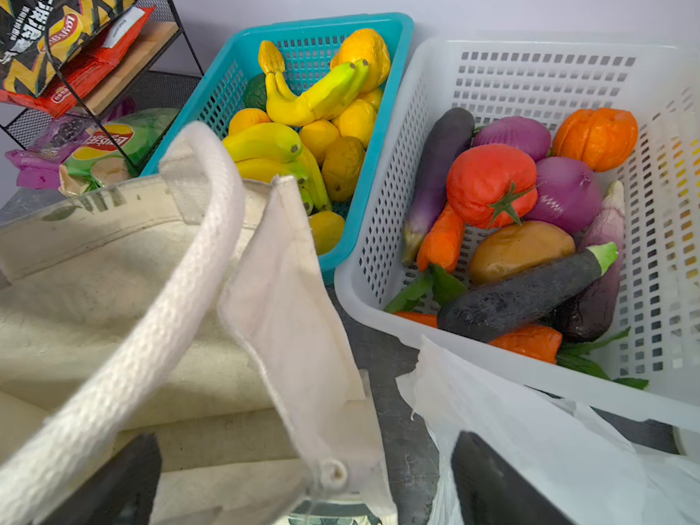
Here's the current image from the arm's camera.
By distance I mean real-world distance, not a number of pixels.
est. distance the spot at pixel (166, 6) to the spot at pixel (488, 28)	39.6 cm
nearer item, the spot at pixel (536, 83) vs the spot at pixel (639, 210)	The spot at pixel (639, 210)
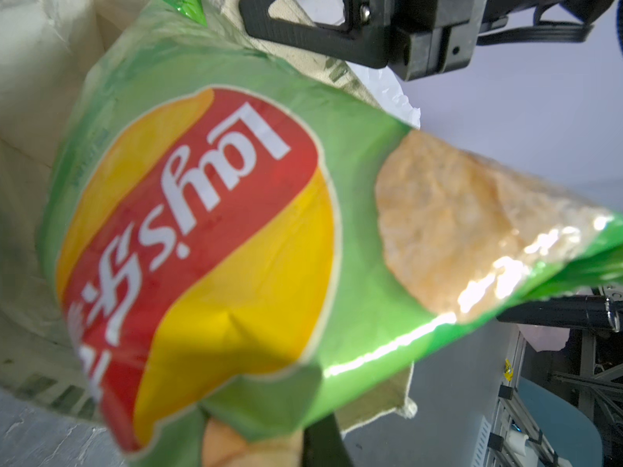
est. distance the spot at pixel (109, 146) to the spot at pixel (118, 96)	2.0 cm
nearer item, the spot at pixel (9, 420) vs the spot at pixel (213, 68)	The spot at pixel (213, 68)
